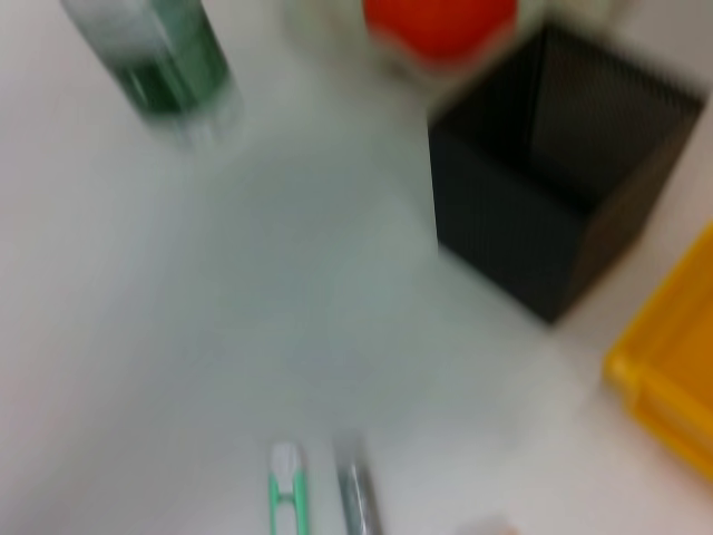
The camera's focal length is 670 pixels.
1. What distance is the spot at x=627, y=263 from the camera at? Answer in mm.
approx. 327 mm
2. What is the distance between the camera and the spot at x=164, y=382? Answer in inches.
approx. 13.1 in
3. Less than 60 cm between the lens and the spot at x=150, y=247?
yes
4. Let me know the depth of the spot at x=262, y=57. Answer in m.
approx. 0.422 m
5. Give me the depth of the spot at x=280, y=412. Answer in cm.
approx. 31.7 cm
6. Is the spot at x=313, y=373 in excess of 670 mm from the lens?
no
